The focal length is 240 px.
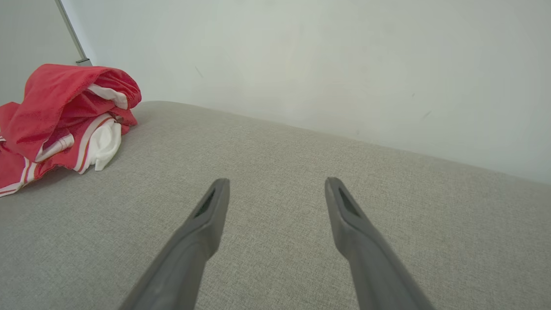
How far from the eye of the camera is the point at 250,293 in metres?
0.185

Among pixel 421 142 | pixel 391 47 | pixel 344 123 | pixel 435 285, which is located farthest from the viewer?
pixel 344 123

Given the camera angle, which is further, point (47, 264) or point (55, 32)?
point (55, 32)

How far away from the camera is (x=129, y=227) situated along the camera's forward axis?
24.4 cm

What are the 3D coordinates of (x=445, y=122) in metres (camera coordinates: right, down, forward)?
(0.307, -0.058, 0.422)

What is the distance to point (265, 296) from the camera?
7.19 inches

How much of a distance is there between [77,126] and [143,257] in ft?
0.800

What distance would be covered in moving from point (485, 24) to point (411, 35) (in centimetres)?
9.8

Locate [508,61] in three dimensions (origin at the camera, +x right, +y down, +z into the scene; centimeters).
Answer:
(34.7, -14.0, 33.4)

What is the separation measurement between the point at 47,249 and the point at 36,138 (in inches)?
5.65

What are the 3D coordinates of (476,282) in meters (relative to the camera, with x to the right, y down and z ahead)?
(0.159, 0.102, 0.178)

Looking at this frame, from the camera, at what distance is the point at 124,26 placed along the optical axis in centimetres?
69.6

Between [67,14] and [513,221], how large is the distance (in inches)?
46.04

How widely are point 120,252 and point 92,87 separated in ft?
0.800

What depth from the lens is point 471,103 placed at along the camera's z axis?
0.385 meters

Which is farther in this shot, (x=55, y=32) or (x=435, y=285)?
(x=55, y=32)

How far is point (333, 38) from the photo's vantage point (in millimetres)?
442

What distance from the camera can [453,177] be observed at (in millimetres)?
286

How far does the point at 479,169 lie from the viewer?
30.2 cm

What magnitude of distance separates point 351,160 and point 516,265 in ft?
0.614

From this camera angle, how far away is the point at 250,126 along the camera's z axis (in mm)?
412

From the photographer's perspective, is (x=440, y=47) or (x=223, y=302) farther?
(x=440, y=47)

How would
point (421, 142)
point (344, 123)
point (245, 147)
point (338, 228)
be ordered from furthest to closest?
point (344, 123) > point (421, 142) > point (245, 147) > point (338, 228)
